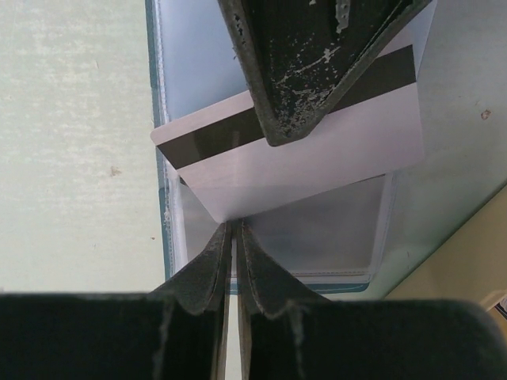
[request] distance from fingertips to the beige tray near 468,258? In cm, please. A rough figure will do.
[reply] 10cm
